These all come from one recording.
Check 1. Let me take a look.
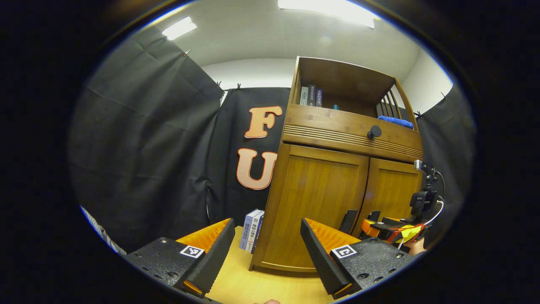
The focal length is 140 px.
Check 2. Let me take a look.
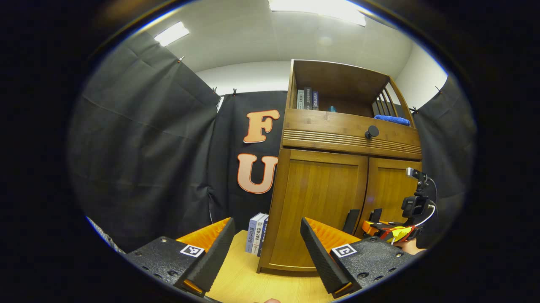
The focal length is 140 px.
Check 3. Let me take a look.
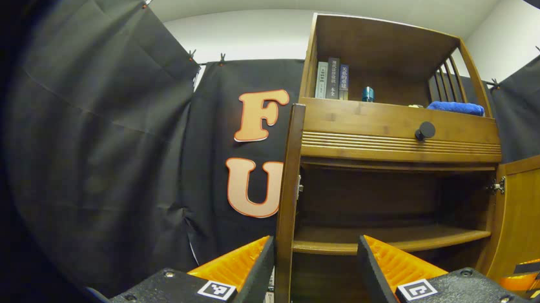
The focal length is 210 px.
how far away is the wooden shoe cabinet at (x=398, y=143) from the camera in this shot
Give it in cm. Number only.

32.8

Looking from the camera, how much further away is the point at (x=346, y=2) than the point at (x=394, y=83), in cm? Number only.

94.4

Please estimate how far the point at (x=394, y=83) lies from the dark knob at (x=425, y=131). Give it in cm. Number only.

50.7

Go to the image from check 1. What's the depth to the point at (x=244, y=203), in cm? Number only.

96.8

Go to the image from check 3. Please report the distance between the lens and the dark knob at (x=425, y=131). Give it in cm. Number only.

29.3

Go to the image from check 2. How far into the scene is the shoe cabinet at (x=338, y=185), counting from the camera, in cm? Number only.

35.1

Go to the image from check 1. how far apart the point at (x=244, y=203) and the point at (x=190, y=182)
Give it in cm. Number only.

45.2

